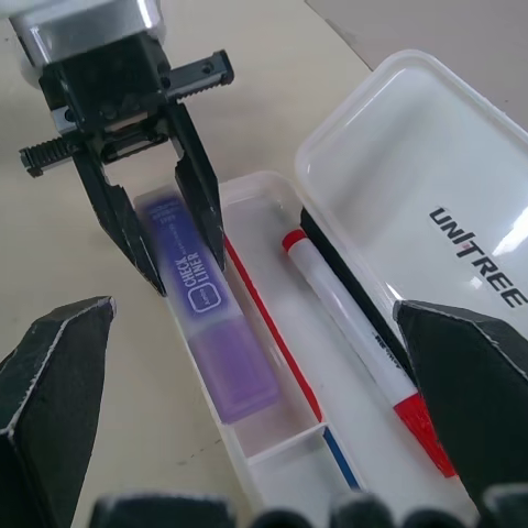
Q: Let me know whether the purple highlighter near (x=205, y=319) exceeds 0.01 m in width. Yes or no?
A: yes
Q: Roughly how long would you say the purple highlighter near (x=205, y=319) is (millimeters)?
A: 106
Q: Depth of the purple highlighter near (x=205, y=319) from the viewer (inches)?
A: 6.9
